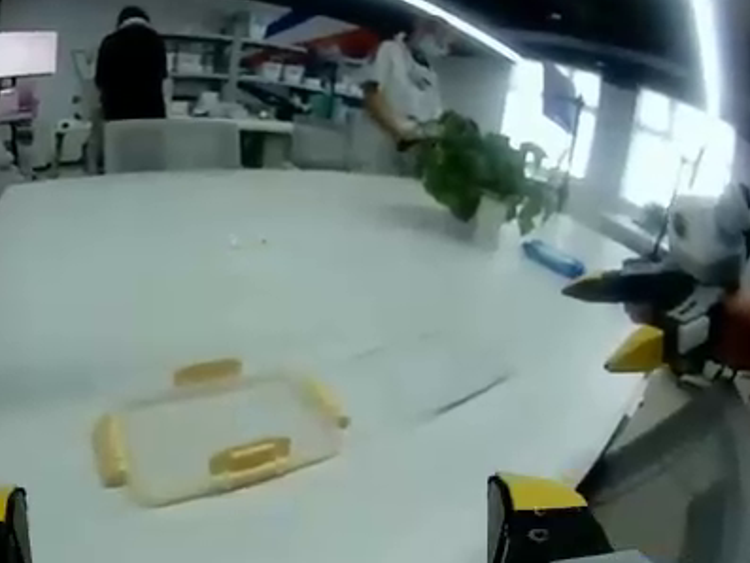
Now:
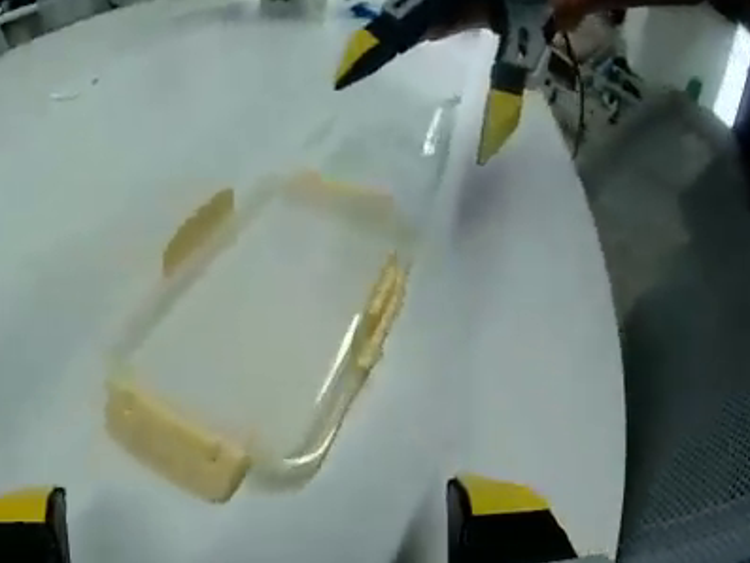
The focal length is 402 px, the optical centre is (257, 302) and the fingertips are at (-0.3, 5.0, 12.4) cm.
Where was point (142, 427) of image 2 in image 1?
[103, 438]
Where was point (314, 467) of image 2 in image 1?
[160, 505]
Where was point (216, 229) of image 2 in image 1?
[220, 379]
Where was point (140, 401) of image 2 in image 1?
[110, 426]
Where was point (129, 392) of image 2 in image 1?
[110, 421]
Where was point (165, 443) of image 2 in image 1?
[106, 449]
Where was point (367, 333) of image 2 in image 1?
[229, 466]
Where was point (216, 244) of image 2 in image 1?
[216, 387]
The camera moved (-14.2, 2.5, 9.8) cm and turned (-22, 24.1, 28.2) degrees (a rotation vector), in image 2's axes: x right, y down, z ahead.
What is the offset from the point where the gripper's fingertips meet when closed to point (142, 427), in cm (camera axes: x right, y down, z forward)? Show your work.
In image 1: (103, 438)
Lens distortion: large, but it mostly cancels out here
Corrected for the turn = (103, 438) rotated by (22, -24.1, -28.2) degrees = (-40, 405)
Parallax in x = -40 - 142 = -182 px
Pixels from centre = -40 - 257 = -297 px
Depth = (focal length · move right - pixels from centre · move ahead) / parallax = (402 · (-14.2) - (-297) · 9.8) / (-182) = (-5708.4 - (-2910.6)) / (-182) = -2797.8 / (-182) = 15.4 cm
Right of the camera ≈ -4.7 cm
Down from the camera ≈ 5.2 cm
From the fingertips = (right, down, depth) - fingertips = (-4.7, 5.2, 15.4) - (-0.3, 5.0, 12.4) = (-4.4, 0.2, 3.0) cm
Between the fingers? no
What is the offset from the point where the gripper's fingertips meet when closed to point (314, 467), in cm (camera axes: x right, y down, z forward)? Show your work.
In image 1: (160, 505)
Lens distortion: large, but it mostly cancels out here
Corrected for the turn = (160, 505) rotated by (22, -24.1, -28.2) degrees = (65, 418)
Parallax in x = 65 - 314 = -249 px
Pixels from centre = 65 - 257 = -192 px
Depth = (focal length · move right - pixels from centre · move ahead) / parallax = (402 · (-14.2) - (-192) · 9.8) / (-249) = (-5708.4 - (-1881.6)) / (-249) = -3826.8 / (-249) = 15.4 cm
Right of the camera ≈ 2.3 cm
Down from the camera ≈ 6.8 cm
From the fingertips = (right, down, depth) - fingertips = (2.3, 6.8, 15.4) - (-0.3, 5.0, 12.4) = (2.6, 1.8, 3.0) cm
Between the fingers? no
